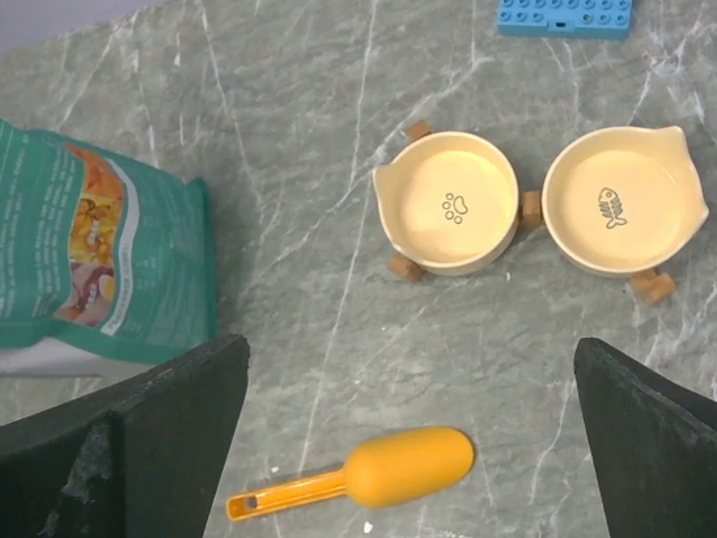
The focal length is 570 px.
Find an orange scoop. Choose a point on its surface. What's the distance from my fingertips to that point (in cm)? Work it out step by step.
Where the fingertips would meet: at (406, 343), depth: about 14.9 cm
Orange scoop: at (408, 464), depth: about 49.0 cm
Ahead = object depth - fingertip depth = 49.0 - 14.9 = 34.1 cm
Right of the fingertips: about -1.2 cm
Down from the fingertips: about 14.7 cm
Total distance = sqrt(ahead^2 + right^2 + down^2) = sqrt(34.1^2 + (-1.2)^2 + 14.7^2) = 37.2 cm
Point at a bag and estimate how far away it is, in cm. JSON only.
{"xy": [38, 251], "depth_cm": 42.8}
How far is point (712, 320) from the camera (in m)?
0.49
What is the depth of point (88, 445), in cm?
8.1
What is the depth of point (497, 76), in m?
0.58
